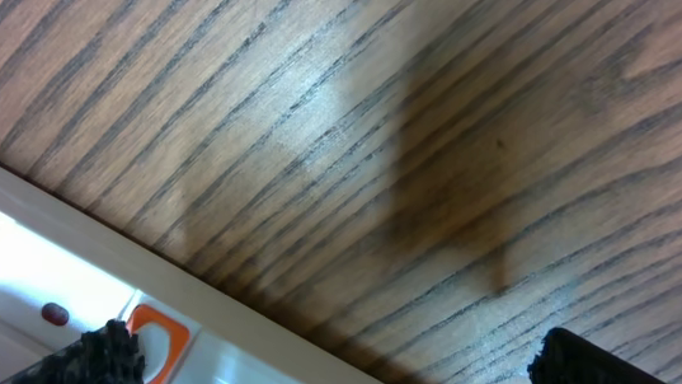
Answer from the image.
Measured point to point, the spot at pixel [182, 157] and the socket at [17, 262] are 2 in apart.
The depth at the socket at [17, 262] is 4 in.
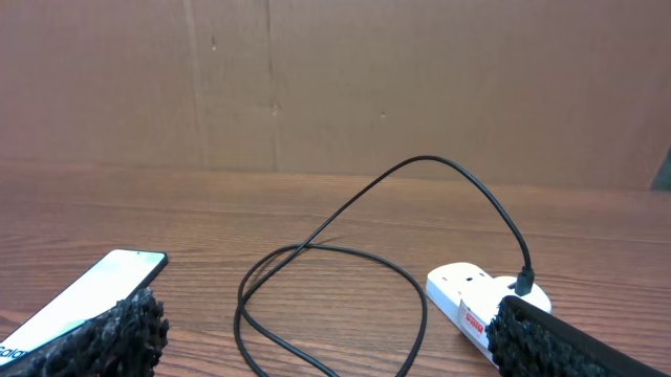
Measured point to point, the spot at pixel [113, 129] and the spot at pixel [215, 251] are 16 in apart.
The depth at the spot at pixel [107, 129] is 26 in.
